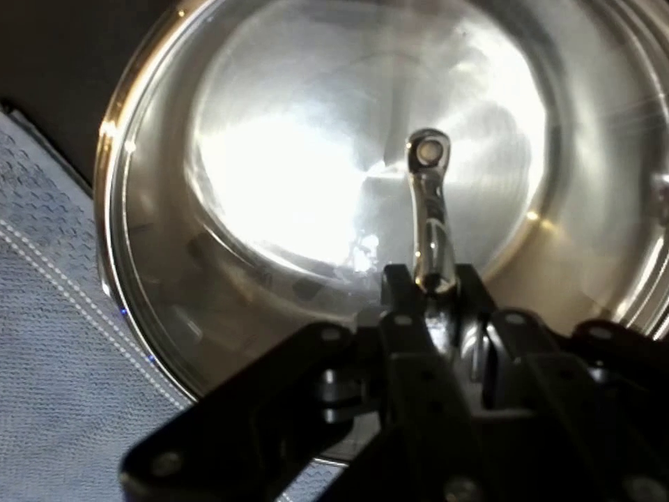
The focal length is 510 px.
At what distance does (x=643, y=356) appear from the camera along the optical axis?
112 millimetres

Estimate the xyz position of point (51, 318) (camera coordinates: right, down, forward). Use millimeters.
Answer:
(-203, 49, 371)

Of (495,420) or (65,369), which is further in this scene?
(65,369)

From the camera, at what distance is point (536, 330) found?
124mm

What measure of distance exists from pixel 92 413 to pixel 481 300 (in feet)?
1.220

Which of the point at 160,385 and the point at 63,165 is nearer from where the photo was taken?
the point at 63,165

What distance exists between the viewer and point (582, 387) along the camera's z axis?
0.310 feet

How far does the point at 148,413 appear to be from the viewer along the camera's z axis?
0.411 m

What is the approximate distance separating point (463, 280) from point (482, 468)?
0.295 ft

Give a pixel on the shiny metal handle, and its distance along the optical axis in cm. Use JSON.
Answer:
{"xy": [431, 209], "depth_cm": 16.7}

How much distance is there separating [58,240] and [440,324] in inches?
11.40

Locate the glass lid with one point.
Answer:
(615, 230)

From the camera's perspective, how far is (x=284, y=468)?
107 mm

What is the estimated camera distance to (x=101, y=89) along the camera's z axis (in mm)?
311

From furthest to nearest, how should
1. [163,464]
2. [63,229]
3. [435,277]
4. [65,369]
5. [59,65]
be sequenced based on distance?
[65,369]
[63,229]
[59,65]
[435,277]
[163,464]

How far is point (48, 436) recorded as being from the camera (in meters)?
0.417

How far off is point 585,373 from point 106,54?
0.306m

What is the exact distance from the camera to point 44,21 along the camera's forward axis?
0.293 meters

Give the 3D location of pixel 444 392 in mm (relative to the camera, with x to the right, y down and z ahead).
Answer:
(20, 26, 93)
